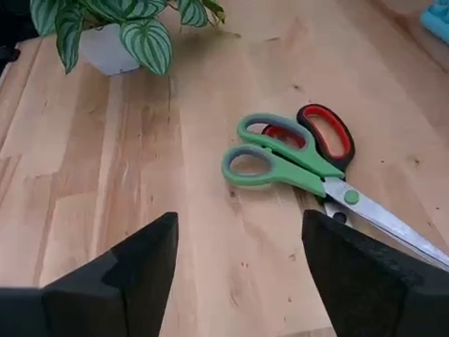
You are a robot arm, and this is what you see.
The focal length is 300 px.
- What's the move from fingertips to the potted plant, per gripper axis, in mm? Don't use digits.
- One hundred ten millimetres to the left, eighty-six millimetres up, two hundred sixty-three millimetres forward.
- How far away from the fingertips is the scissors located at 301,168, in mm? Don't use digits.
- One hundred forty-nine millimetres.
